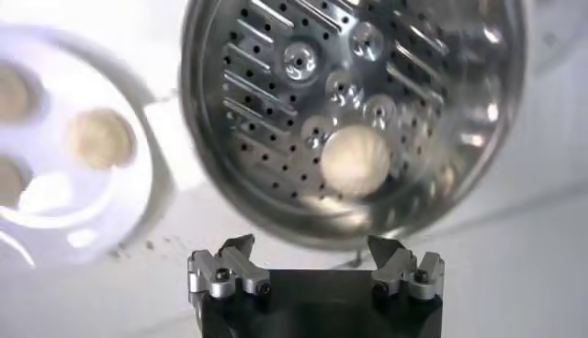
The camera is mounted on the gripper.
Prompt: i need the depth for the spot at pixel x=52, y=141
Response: 41.6cm.

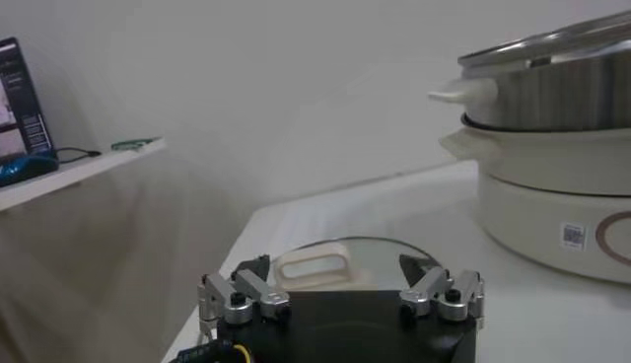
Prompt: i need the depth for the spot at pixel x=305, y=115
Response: 68.8cm.

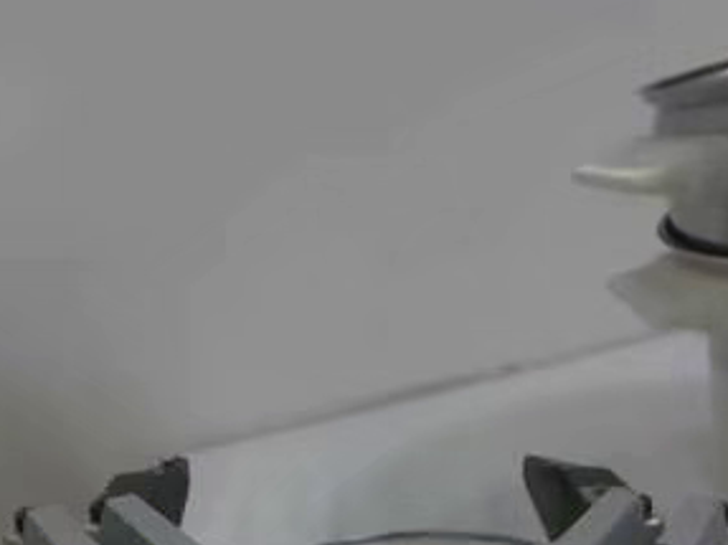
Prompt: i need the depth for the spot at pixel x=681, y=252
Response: 39.0cm.

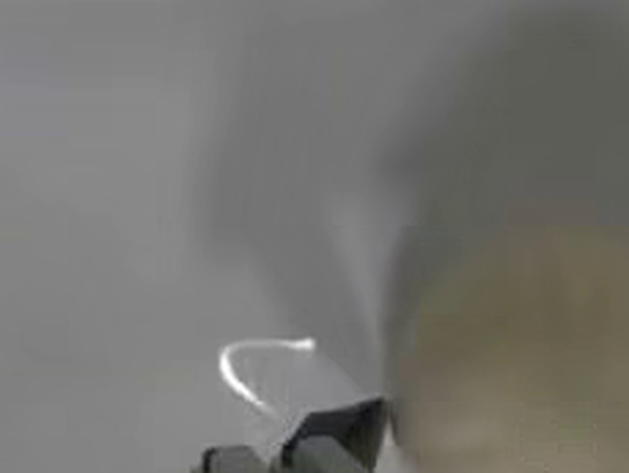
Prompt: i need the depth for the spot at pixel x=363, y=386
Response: 25.2cm.

